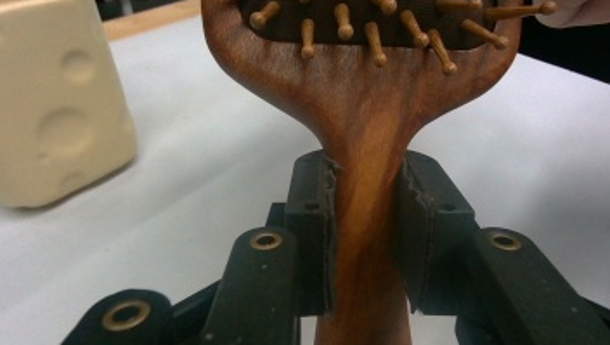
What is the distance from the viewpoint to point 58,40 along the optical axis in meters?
0.181

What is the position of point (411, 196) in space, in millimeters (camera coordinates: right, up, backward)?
(24, -5, -83)

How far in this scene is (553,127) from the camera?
31.2 cm

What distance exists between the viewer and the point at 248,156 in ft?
0.877

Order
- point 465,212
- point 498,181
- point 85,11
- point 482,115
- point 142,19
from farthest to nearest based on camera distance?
point 142,19
point 482,115
point 498,181
point 85,11
point 465,212

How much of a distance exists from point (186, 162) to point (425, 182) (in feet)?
0.678

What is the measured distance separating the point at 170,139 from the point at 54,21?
0.111m

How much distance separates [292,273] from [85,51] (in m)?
0.187

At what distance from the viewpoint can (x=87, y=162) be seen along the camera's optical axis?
8.81 inches

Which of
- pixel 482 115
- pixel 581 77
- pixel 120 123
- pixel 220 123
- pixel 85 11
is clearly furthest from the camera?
pixel 581 77

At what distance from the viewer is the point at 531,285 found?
5.7 centimetres

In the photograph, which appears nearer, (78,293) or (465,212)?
(465,212)

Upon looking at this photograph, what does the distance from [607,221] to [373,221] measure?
0.770 feet

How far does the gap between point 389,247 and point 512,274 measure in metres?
0.036

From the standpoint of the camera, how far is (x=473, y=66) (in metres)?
0.092

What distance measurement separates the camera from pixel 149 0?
1769 millimetres

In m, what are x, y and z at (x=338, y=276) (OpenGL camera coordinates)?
(0.008, -0.026, -0.092)

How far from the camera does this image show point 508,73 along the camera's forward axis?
378 millimetres

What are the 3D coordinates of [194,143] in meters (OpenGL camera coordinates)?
(-0.079, 0.021, -0.275)

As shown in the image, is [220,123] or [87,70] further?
[220,123]

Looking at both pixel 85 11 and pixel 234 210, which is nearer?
pixel 85 11

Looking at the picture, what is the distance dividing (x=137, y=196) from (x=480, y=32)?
0.702ft

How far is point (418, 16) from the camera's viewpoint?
0.090 m
